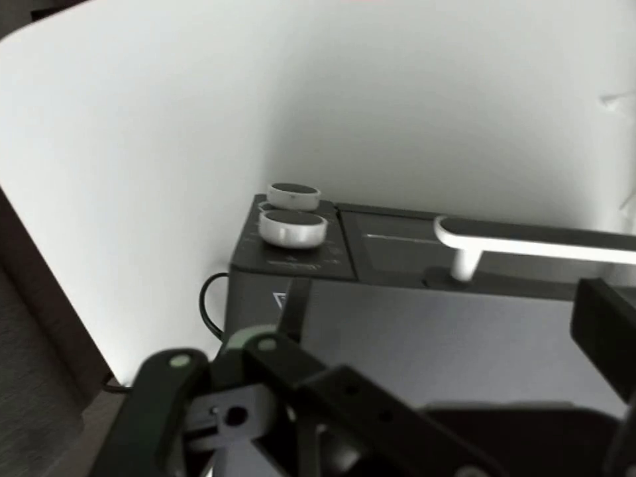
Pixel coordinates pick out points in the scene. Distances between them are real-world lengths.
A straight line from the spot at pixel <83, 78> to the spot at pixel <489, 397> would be 43cm long.
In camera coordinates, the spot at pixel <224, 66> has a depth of 46cm.
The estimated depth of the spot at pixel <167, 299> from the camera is 50cm.
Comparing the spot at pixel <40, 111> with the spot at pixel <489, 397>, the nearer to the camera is the spot at pixel <489, 397>.
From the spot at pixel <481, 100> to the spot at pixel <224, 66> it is 25cm.
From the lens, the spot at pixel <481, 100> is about 47cm away.
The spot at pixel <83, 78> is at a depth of 45cm.
